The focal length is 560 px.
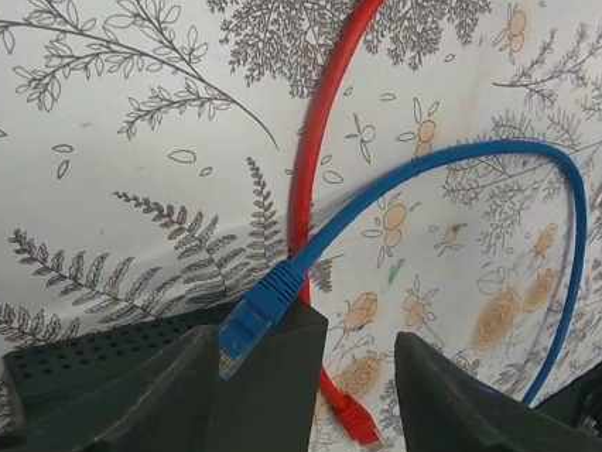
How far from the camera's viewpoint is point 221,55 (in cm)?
16.3

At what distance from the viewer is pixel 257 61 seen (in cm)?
17.0

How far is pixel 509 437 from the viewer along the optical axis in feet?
0.24

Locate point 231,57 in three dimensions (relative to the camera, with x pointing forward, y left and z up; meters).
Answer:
(0.165, 0.020, 0.048)

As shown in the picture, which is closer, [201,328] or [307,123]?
[201,328]

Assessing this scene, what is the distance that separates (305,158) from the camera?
190 mm

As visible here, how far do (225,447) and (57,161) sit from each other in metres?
0.11

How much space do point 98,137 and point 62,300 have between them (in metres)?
0.05

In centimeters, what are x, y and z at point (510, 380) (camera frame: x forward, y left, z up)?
(36.2, -14.1, -10.4)

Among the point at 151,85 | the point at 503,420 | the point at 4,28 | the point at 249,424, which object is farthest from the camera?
the point at 249,424

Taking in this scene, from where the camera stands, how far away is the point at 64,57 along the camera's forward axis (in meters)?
0.14

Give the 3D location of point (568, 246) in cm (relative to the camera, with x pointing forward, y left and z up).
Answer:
(33.8, -16.5, -1.3)

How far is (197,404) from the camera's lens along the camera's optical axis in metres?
0.12

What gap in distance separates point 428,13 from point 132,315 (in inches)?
5.78

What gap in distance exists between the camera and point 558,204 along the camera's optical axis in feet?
1.02

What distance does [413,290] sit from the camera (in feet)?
0.85

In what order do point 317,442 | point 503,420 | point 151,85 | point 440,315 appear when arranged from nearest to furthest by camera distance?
point 503,420, point 151,85, point 317,442, point 440,315

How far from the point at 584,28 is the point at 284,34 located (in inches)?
6.62

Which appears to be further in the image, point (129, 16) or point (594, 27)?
point (594, 27)

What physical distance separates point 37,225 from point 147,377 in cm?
6.9

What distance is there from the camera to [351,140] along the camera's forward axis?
0.20 meters

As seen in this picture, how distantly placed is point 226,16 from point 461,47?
0.337 feet

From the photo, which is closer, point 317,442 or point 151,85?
point 151,85
